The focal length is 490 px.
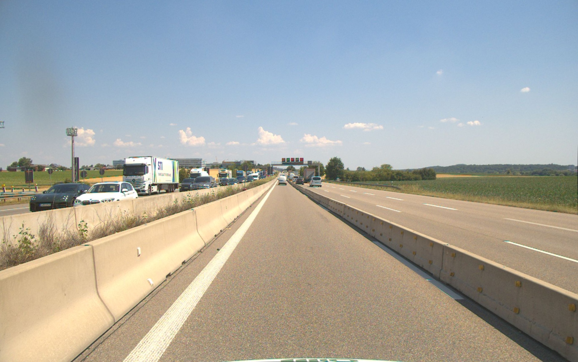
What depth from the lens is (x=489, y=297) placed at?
6.01 m

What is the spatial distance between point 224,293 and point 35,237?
13.6 feet

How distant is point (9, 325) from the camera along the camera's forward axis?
3.36m

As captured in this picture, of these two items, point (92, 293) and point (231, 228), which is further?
point (231, 228)

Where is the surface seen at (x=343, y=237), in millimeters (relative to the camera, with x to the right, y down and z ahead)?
(1328, 1515, 13114)

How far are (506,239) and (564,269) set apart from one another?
14.9ft

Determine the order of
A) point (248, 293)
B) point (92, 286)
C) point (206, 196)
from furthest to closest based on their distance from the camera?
point (206, 196) > point (248, 293) > point (92, 286)

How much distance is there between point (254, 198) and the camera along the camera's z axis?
31822 mm

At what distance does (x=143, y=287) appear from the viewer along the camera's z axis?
6.13m

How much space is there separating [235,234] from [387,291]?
7.23m

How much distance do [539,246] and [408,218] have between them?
7.90m

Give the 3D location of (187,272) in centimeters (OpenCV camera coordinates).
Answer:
(-172, 146, 789)

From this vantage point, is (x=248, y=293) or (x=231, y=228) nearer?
(x=248, y=293)

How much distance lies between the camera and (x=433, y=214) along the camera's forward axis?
73.1 ft

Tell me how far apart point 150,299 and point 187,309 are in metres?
0.69

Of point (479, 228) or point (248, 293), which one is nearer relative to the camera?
point (248, 293)

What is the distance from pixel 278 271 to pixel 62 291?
4247 millimetres

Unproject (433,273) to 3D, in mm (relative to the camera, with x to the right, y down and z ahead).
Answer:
(2344, 1526, 8141)

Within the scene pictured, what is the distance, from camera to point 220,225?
550 inches

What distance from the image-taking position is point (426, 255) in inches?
343

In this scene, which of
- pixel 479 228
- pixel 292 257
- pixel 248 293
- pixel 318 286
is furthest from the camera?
pixel 479 228

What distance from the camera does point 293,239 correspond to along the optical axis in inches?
488

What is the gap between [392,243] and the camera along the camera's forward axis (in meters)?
11.2
